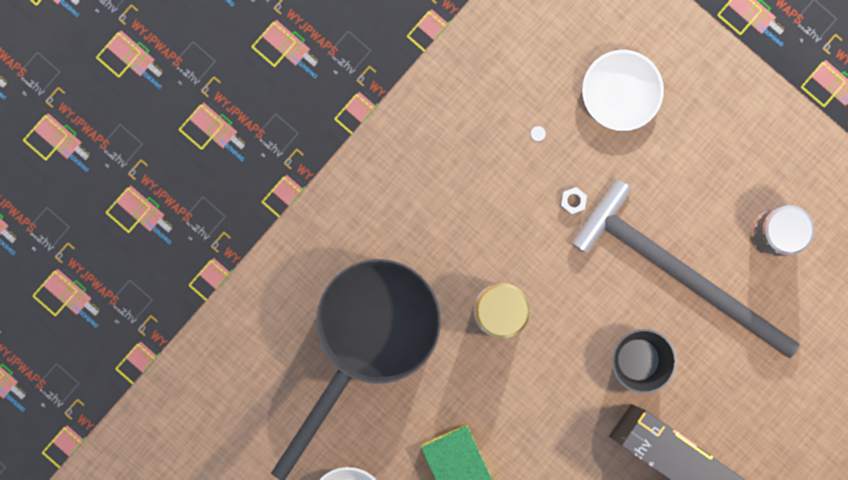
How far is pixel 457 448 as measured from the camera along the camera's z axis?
2561 mm

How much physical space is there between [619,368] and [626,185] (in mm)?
257

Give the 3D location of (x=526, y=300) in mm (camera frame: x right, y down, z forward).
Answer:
(139, 82, 2494)

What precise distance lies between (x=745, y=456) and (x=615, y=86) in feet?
1.814

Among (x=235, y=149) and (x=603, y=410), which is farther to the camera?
(x=235, y=149)

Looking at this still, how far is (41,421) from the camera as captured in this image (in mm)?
3288

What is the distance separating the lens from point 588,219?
2.590 m

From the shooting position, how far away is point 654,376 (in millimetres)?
2578

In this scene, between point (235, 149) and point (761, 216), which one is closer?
point (761, 216)

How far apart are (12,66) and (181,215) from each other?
0.406 m

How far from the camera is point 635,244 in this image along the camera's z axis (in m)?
2.581

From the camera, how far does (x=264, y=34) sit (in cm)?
331.4

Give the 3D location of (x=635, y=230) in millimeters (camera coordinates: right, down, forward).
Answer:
(297, -13, 2585)

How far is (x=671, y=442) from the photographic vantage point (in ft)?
7.942

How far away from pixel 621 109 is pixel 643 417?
0.457 meters

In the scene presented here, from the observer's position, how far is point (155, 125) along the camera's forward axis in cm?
330.8

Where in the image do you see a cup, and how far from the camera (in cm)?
(644, 361), 259.4 cm

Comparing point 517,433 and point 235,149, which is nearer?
point 517,433
